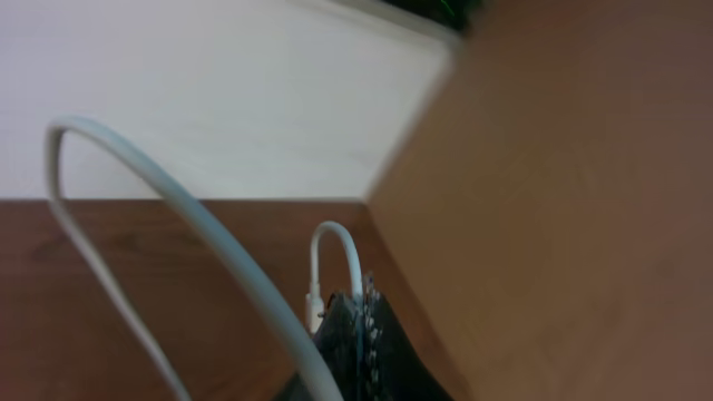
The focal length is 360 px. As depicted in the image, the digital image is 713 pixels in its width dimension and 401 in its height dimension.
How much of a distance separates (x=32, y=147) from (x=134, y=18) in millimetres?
211

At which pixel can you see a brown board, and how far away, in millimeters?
(568, 201), 459 millimeters

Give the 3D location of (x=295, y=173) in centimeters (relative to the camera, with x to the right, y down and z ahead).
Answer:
(-10.5, -4.7, 66.0)

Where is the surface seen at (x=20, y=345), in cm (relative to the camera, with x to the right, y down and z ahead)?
(-34.8, 15.4, 37.5)

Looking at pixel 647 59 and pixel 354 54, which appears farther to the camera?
pixel 354 54

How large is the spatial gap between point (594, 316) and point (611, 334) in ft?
0.08

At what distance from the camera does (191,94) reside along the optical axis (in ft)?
1.54

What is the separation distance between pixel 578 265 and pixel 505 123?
0.22 m

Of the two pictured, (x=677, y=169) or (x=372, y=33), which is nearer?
(x=677, y=169)

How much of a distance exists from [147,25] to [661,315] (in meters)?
0.64

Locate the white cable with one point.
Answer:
(168, 201)

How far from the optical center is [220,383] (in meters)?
0.43

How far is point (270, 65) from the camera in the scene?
48.6 cm

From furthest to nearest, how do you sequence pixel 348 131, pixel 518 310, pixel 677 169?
pixel 348 131 > pixel 518 310 > pixel 677 169

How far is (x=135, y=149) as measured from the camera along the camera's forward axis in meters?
0.49

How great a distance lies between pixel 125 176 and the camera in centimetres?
52.0

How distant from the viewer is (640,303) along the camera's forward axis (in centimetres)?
39.9

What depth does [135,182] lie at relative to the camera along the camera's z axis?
21.06 inches

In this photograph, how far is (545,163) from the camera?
481mm
